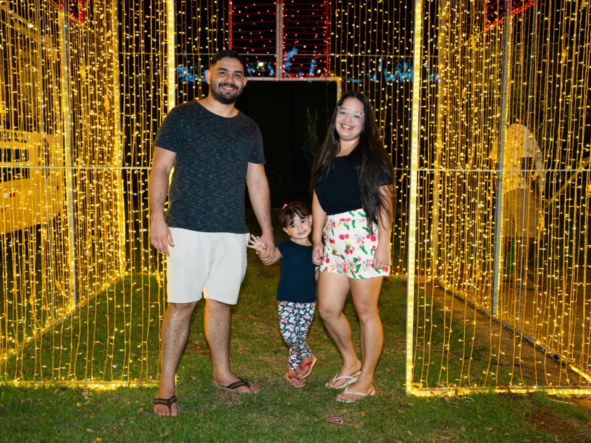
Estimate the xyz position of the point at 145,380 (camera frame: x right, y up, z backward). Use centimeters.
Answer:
(-94, -99, -371)

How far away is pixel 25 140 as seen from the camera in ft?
15.4

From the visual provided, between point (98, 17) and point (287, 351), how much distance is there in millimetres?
4095

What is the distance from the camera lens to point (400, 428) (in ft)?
10.5

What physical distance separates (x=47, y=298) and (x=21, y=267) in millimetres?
2662

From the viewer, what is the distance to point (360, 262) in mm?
3330

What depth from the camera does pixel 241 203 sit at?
11.3ft

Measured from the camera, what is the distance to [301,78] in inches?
293

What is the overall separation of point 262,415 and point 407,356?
913 millimetres

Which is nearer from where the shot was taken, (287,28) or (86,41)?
(86,41)

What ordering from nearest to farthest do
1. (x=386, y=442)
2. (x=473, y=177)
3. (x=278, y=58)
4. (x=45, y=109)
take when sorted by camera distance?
(x=386, y=442) < (x=45, y=109) < (x=473, y=177) < (x=278, y=58)

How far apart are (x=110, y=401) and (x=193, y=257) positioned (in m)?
0.99

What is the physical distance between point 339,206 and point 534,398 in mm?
1637

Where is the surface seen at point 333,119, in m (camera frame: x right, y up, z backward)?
(0.22, 0.59, -3.47)

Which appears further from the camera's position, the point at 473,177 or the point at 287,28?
the point at 287,28

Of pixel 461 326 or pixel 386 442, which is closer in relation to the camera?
pixel 386 442

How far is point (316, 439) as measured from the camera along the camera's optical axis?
9.94 ft

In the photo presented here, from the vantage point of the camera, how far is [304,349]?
3.82 meters

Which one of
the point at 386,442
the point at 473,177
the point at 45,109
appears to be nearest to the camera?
the point at 386,442

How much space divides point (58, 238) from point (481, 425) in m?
3.73

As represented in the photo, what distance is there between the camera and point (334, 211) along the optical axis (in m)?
3.41

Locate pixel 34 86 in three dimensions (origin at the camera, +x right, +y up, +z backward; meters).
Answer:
(-2.16, 1.12, -4.89)

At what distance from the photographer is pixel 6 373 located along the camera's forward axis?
12.1ft
